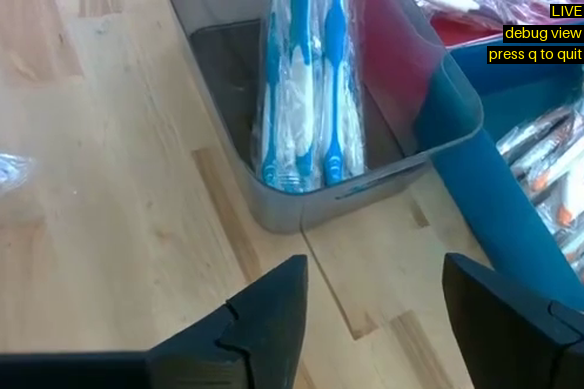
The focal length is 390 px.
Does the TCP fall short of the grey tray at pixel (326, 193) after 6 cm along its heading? Yes
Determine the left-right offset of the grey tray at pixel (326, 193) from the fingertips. 2.2 cm to the left
